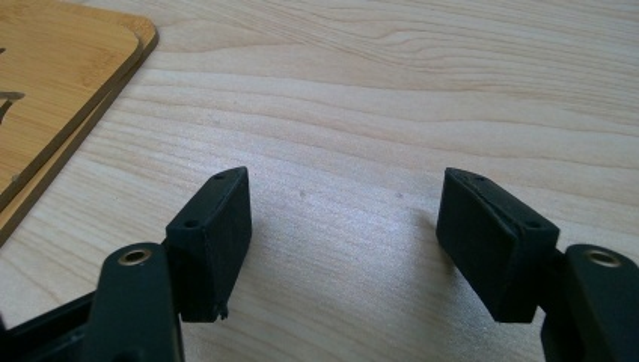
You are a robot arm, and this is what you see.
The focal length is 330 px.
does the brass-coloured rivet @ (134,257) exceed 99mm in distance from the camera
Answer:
no
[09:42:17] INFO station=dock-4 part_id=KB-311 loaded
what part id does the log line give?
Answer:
KB-311
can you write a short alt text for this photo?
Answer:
two black gripper fingers spread apart over a pale wood-grain table, with part of a bamboo-looking board at the top left.
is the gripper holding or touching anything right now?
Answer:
no, nothing
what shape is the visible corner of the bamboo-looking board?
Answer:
rounded
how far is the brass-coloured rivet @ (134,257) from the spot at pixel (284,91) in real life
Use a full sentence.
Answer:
The vector from the spot at pixel (284,91) to the brass-coloured rivet @ (134,257) has a length of 92mm.
